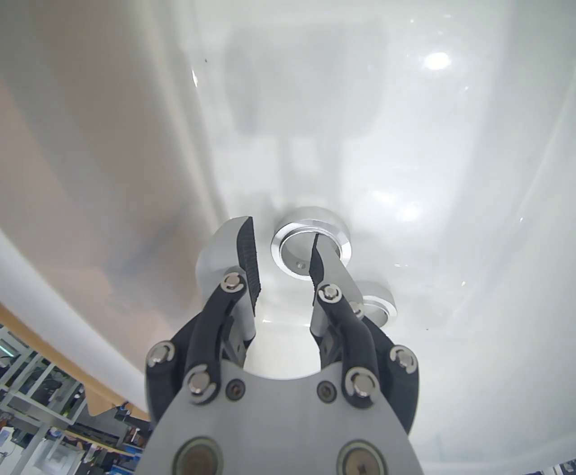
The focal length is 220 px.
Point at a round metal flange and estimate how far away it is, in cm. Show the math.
Position in the image: (294, 233)
Opposite edges: (272, 257), (346, 226)
Apparent size = sqrt((346 - 272)^2 + (257 - 226)^2) = 80 px
Physical size: about 4.9 cm
Distance from the camera = focal length * physical size / apparent size = 220 * 4.9 / 80 = 13.5 cm
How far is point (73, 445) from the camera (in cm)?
258.2
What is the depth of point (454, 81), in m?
0.085
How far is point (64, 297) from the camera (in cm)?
5.5
